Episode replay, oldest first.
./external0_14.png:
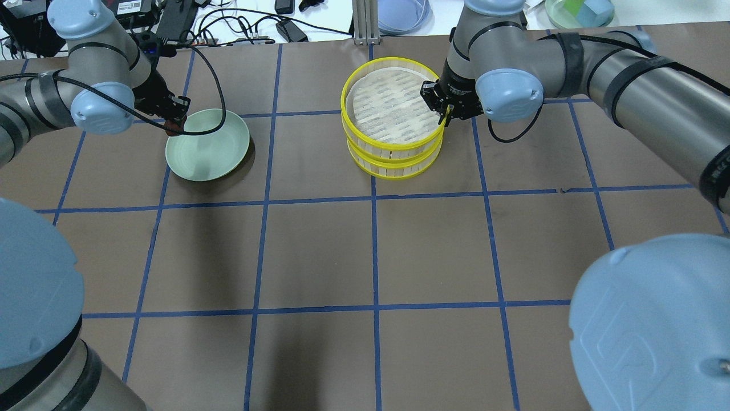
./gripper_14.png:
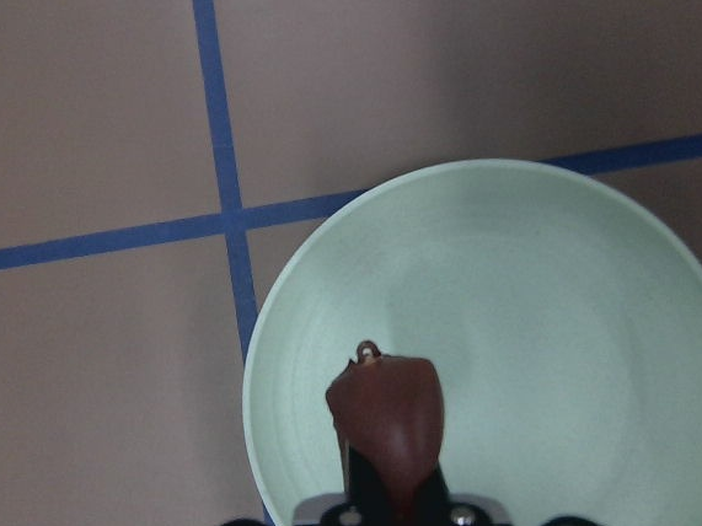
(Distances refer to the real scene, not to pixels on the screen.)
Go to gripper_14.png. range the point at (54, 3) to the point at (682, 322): 31.2 centimeters
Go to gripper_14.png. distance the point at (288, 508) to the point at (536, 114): 19.9 centimeters
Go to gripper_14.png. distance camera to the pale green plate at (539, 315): 24.7 centimeters
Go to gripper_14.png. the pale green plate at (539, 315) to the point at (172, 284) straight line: 16.5 centimeters
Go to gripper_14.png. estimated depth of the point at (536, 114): 24.8 centimeters
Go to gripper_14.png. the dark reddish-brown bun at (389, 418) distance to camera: 13.5 centimeters
